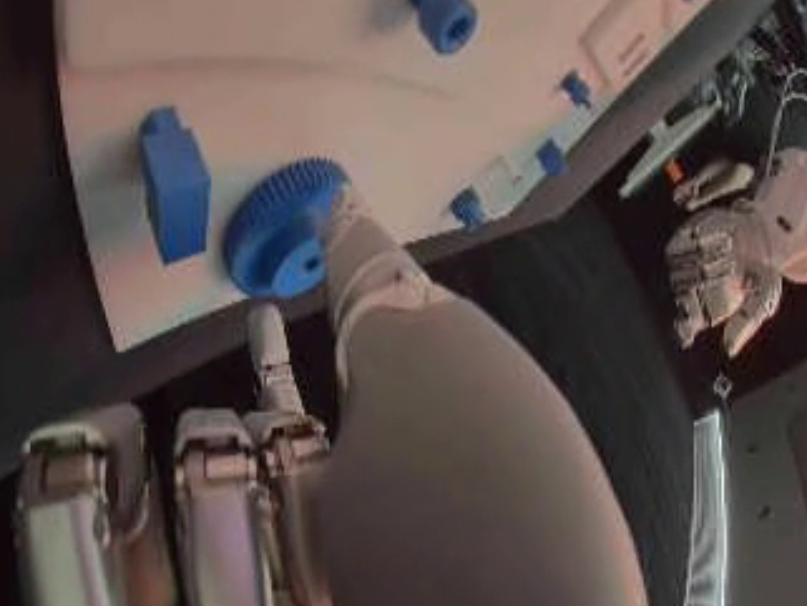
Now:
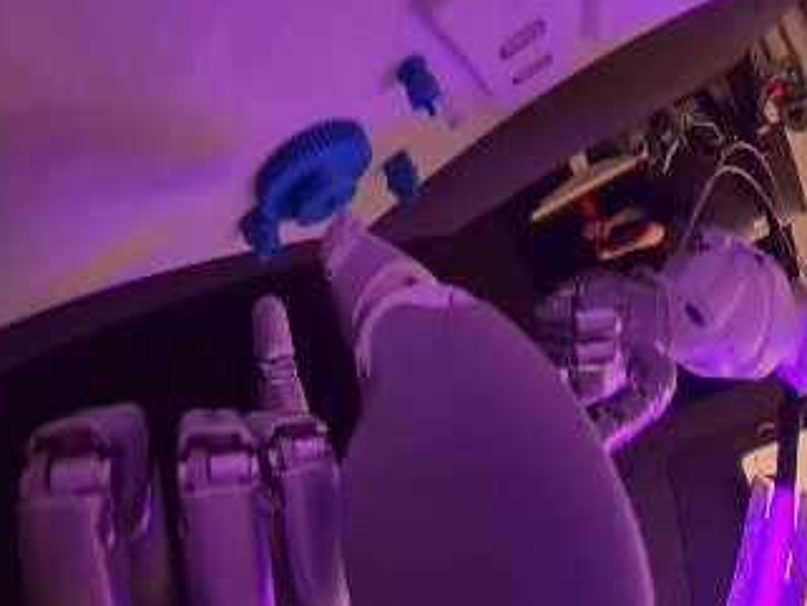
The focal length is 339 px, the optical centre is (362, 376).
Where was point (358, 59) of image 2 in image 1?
[549, 76]
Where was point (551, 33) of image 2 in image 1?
[647, 37]
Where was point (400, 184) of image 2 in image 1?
[555, 164]
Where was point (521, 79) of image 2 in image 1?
[629, 71]
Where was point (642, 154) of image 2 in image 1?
[716, 103]
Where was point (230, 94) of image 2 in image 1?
[493, 100]
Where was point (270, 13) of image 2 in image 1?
[528, 53]
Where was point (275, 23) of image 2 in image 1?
[527, 58]
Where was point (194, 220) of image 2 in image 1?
[435, 195]
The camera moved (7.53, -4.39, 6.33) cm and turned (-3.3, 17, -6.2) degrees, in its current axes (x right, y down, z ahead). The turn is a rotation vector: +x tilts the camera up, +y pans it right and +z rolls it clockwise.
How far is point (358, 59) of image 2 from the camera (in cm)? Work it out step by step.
Same point in image 1: (549, 76)
Lens distortion: too large to triangulate
Estimated depth ≈ 10.1 cm
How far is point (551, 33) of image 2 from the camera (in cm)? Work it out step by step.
Same point in image 1: (647, 37)
Lens distortion: too large to triangulate
Estimated depth ≈ 11.2 cm
